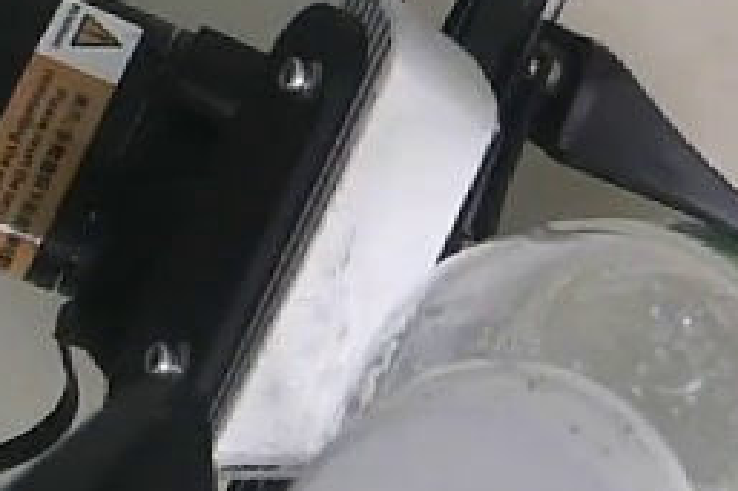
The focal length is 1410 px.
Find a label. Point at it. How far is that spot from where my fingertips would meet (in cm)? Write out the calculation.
Where the fingertips would meet: pixel (599, 485), depth ≈ 12.0 cm
Label: pixel (41, 142), depth ≈ 25.8 cm
Ahead = object depth − fingertip depth = 25.8 − 12.0 = 13.8 cm
Right of the fingertips ≈ -9.9 cm
Down from the fingertips ≈ -2.4 cm
Total distance = √(ahead² + right² + down²) = √(13.8² + (-9.9)² + (-2.4)²) = 17.2 cm
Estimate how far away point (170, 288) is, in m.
0.219
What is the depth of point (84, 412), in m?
0.375
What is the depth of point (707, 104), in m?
0.365
